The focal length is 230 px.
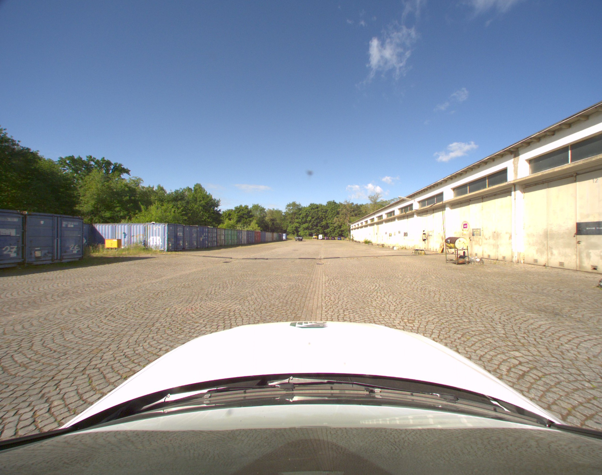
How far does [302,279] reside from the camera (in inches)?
325

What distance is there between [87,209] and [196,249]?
2565 centimetres

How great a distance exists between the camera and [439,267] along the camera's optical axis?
987 centimetres

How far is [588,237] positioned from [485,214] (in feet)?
17.3

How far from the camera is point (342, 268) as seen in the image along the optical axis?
11.0 metres

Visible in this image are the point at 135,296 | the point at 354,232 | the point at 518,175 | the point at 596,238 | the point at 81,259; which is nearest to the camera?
the point at 135,296

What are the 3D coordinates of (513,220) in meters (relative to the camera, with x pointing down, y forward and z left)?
(-0.74, 11.02, -10.20)

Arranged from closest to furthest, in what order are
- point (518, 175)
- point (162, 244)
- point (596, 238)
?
1. point (596, 238)
2. point (518, 175)
3. point (162, 244)

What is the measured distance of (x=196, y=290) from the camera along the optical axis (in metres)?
6.33

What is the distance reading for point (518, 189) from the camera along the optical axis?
424 inches

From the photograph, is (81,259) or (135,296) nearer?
(135,296)

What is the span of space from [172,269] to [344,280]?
27.1 ft

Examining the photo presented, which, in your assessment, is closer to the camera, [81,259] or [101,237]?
[81,259]

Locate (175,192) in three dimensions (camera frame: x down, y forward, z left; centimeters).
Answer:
(-1004, 5260, 3021)

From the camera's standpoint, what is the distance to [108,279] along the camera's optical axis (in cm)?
822

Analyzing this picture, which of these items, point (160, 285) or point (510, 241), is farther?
point (510, 241)

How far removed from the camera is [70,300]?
5.66 metres

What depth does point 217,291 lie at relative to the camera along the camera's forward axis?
20.9 ft

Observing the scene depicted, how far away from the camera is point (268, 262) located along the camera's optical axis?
1349cm

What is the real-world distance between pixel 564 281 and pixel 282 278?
8637mm

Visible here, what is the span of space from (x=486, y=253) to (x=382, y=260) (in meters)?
5.86

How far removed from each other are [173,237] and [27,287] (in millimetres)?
14713

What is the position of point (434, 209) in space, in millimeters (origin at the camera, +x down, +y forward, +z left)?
(-2232, 19273, -11040)
